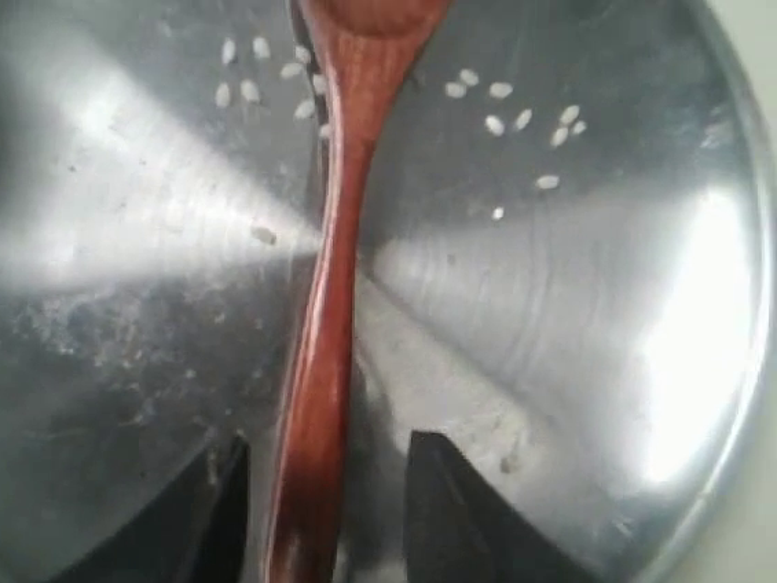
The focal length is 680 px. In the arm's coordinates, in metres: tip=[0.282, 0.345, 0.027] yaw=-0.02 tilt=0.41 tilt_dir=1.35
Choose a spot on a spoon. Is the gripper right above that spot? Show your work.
Spoon: pixel (369, 39)
Spot straight below the gripper: (326, 467)
Error right in the image ≈ 0.007 m
Error up in the image ≈ 0.085 m
Image right, in the arm's axes = (cos(yaw), sin(yaw)) = (cos(-0.02), sin(-0.02)) = (1.000, -0.020)
Image up, in the arm's axes = (-sin(yaw), cos(yaw)) = (0.020, 1.000)
Move = error right × image right + error up × image up = 0.007 × (1.000, -0.020) + 0.085 × (0.020, 1.000) = (0.009, 0.085) m
New position = tip + move = (0.282, 0.345) + (0.009, 0.085) = (0.291, 0.430) m
Distance to move = √(0.009² + 0.085²) = 0.085 m
Lined up (within 0.02 m)? 0.085 ≥ 0.02, so no
